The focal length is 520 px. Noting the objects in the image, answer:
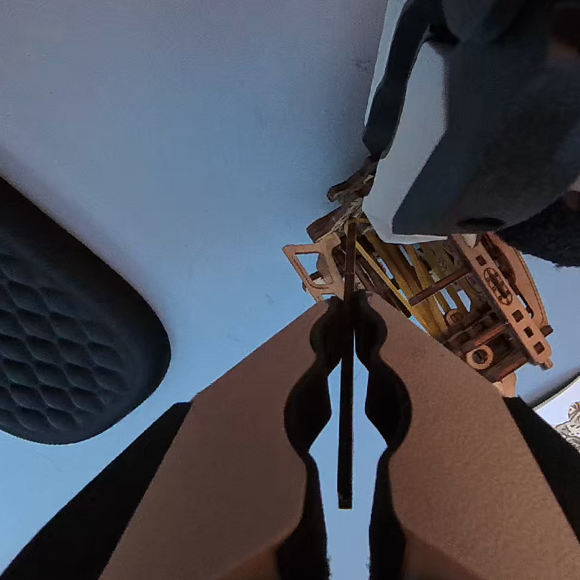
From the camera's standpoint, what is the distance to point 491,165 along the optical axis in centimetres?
7.0

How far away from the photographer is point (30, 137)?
0.243 m

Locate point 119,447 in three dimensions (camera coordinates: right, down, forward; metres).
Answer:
(-0.103, 0.100, 0.332)

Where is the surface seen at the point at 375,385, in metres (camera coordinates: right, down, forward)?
(0.018, 0.019, 0.100)

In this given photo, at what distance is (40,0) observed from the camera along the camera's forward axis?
0.216 meters

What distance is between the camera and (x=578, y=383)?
0.258 meters

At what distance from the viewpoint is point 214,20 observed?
0.210 meters

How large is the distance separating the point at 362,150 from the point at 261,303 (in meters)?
0.090

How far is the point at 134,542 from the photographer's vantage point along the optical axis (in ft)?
0.230

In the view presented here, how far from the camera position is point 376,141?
172 mm

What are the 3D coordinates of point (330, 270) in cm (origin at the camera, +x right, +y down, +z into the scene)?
(1.6, -0.6, 18.6)

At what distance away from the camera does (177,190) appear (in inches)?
9.62

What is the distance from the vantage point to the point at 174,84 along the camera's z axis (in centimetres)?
22.3
